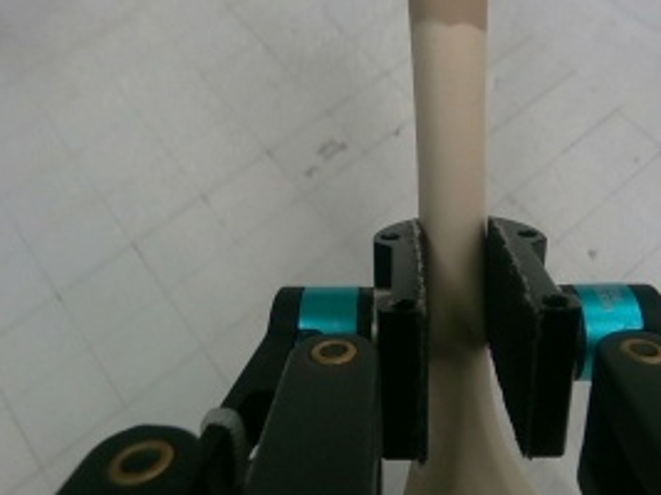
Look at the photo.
1. Which has more distance from the camera: point column 404, row 322 or point column 528, row 87?
Point column 528, row 87
2. Is point column 587, row 139 or is point column 444, row 268 the farther one from the camera?
Point column 587, row 139
3. Tell me how far into the scene point column 248, row 149 sits, measured from the camera. A rough figure will do. Spell it out.
Seventeen centimetres
4. distance from camera to point column 570, row 206? A rough figure will do. Spell it out.
Fifteen centimetres
